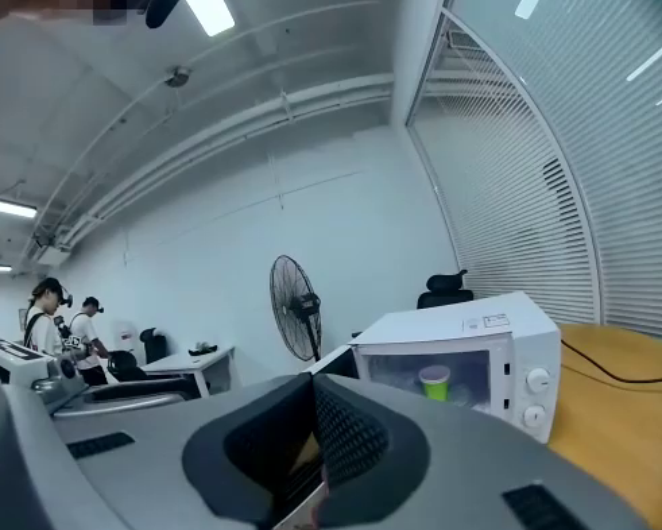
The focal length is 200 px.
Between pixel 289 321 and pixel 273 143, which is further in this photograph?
pixel 273 143

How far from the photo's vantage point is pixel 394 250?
2.081 metres

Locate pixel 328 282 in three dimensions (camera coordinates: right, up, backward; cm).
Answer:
(-2.7, -18.3, -211.8)

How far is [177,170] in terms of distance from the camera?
195.8 cm

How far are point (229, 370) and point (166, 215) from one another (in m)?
2.332

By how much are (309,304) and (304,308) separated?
0.182 ft

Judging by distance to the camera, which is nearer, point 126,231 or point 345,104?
point 345,104

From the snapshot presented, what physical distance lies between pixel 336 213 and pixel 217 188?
158.4cm

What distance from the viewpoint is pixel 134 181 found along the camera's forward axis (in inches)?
69.67

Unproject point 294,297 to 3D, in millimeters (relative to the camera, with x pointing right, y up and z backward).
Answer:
(-302, -272, -1661)

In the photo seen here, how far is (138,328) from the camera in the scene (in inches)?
88.07

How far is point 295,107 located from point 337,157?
724 millimetres

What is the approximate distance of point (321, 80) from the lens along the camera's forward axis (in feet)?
6.929

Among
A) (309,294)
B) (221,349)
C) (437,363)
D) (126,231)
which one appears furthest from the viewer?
(126,231)

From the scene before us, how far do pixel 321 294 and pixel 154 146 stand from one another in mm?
3038

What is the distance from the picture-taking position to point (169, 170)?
1.876 m

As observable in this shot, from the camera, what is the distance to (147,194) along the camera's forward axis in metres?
2.392

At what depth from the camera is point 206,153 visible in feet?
6.336

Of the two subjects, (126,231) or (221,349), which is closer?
(221,349)

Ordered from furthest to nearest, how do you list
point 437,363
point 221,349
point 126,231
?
point 126,231 → point 221,349 → point 437,363

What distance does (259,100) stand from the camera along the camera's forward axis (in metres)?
2.035

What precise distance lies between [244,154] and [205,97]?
2.872 ft

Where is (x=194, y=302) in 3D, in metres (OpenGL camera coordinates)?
(-1.713, -0.480, -2.208)
